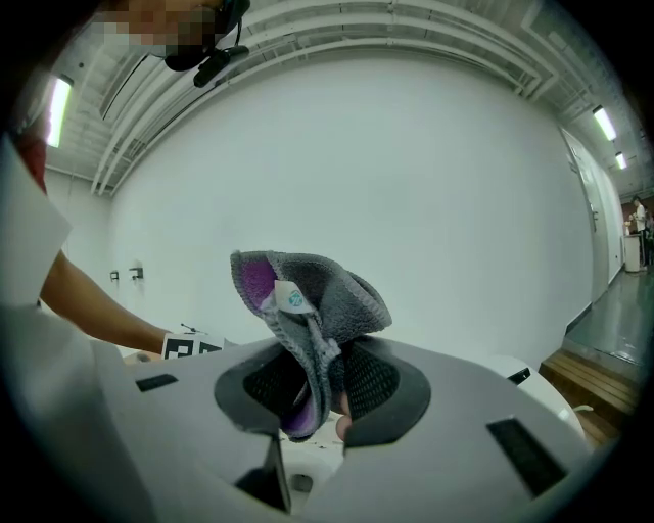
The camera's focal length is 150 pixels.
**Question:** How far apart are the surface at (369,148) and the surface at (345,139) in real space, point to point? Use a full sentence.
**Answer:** The vector from the surface at (369,148) to the surface at (345,139) has a length of 12.3 cm.

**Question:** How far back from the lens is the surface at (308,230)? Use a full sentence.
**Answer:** The z-distance from the camera to the surface at (308,230) is 62.8 cm.

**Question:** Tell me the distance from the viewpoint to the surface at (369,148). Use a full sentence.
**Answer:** The distance from the camera to the surface at (369,148) is 60.7 cm.

